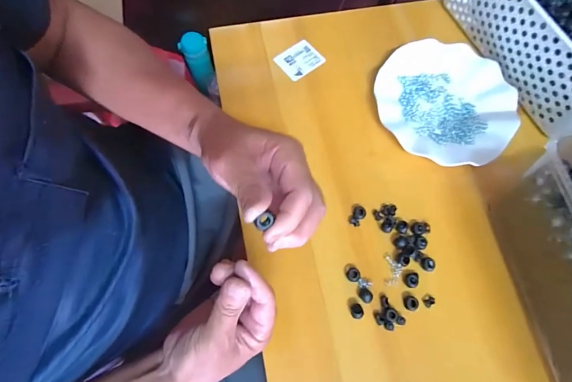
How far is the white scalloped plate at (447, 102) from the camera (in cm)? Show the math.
Edges: (375, 102), (518, 102)
Actual span: about 19.2 cm
Span in pixels = 518 - 375 = 143 px
Focal length: about 340 px
Depth = focal length * actual span / span in pixels = 340 * 19.2 / 143 = 45.7 cm
